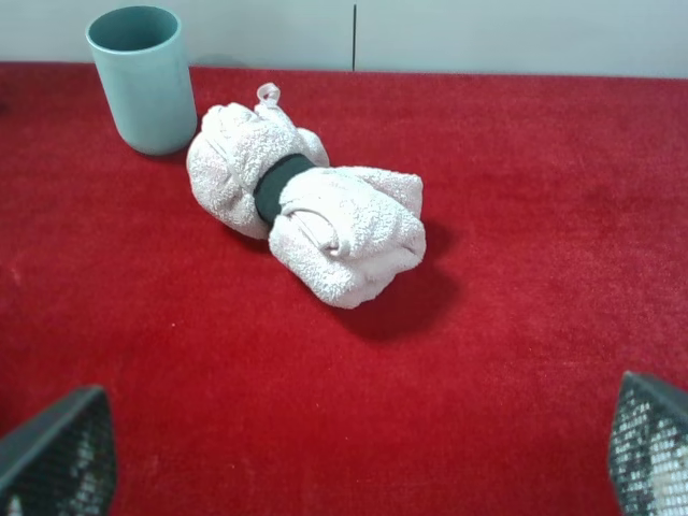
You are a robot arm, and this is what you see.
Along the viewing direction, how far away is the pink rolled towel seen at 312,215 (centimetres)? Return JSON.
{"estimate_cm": 41.7}
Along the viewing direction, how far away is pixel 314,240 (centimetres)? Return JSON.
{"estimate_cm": 41.1}
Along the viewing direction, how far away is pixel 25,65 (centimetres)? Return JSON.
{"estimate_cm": 64.3}
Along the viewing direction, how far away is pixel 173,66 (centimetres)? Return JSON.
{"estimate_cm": 50.4}
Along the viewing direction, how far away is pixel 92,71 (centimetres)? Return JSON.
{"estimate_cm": 63.9}
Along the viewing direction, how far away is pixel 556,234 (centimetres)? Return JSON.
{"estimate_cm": 51.2}
